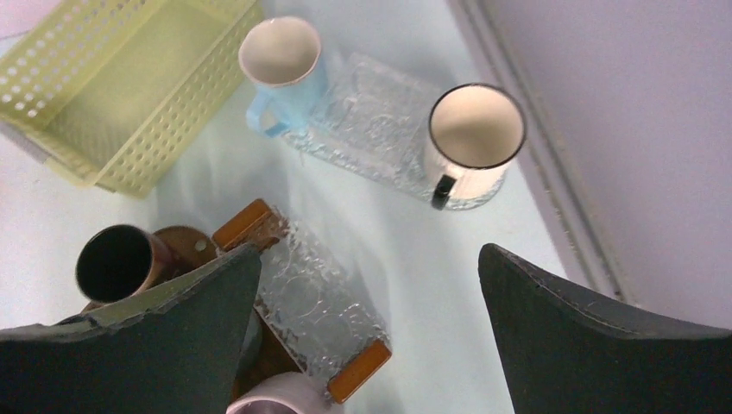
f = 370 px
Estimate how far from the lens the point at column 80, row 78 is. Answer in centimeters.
I'd estimate 49.3cm.
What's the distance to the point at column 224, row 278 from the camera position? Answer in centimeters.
11.4cm from the camera.
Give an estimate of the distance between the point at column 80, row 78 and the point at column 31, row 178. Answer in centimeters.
Just about 14.6cm.
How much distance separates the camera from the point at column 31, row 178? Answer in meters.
Looks like 0.467m.
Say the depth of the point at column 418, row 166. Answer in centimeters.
I'd estimate 43.4cm.
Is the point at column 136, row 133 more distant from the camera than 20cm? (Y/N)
Y
